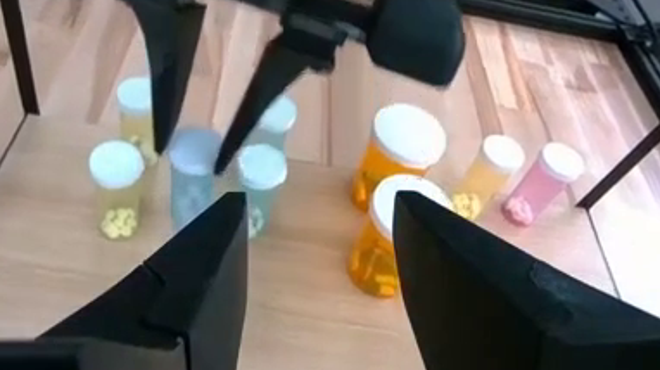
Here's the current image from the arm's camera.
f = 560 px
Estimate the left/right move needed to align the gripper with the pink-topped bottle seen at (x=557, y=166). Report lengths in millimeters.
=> right: 162 millimeters
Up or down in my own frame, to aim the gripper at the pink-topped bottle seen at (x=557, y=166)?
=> down
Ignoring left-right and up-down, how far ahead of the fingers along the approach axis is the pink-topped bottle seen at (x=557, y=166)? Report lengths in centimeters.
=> roughly 21.9 centimeters
